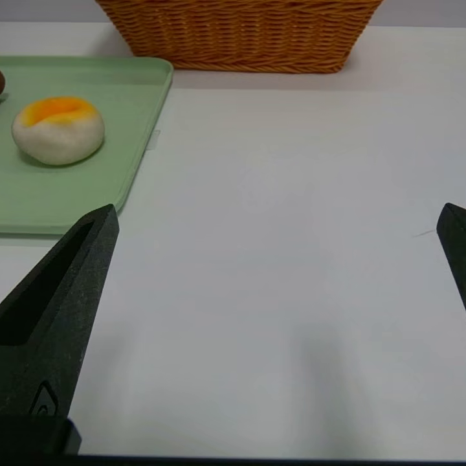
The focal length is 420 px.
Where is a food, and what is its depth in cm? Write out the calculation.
Location: (59, 123)
Opposite edges: (14, 139), (103, 122)
Size in pixels = √((103 − 14)² + (139 − 122)²) = 91 px
Actual size ≈ 6.2 cm
Distance from the camera = focal length × actual size ÷ size in pixels = 420 × 6.2 ÷ 91 = 28.6 cm
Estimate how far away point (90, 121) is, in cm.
31.1
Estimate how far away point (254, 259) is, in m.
0.249
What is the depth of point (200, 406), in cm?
18.5
